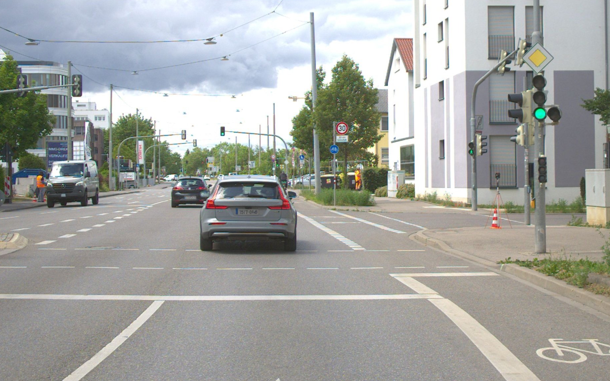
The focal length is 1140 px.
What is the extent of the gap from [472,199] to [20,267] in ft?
114

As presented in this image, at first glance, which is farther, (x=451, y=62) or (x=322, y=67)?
(x=322, y=67)

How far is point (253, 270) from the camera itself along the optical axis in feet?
60.8

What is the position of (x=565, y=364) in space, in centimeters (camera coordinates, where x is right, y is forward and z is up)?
(212, 927, -141)

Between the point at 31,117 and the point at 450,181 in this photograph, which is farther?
the point at 31,117

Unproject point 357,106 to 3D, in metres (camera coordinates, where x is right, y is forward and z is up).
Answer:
(2.64, 57.42, 4.21)

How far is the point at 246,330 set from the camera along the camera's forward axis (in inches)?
450

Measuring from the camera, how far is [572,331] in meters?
11.2

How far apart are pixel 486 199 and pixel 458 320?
38580 mm

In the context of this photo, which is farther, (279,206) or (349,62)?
(349,62)

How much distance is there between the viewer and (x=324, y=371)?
895 cm

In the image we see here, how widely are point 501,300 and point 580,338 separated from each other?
3287 millimetres

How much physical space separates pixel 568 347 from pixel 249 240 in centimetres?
1100

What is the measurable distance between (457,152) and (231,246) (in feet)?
113

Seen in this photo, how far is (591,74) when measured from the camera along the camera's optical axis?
50539 mm

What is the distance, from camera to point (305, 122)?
7728 centimetres

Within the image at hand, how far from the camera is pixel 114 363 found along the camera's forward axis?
9.31m

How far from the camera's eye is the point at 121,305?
13363 mm

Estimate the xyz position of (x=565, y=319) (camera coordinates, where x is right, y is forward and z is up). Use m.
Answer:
(2.77, 12.10, -1.36)

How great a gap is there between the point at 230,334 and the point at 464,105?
1678 inches

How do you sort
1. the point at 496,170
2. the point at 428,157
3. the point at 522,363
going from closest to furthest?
the point at 522,363 → the point at 496,170 → the point at 428,157

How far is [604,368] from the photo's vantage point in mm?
9023

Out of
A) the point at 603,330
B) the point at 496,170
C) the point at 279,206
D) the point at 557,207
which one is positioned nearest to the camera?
the point at 603,330
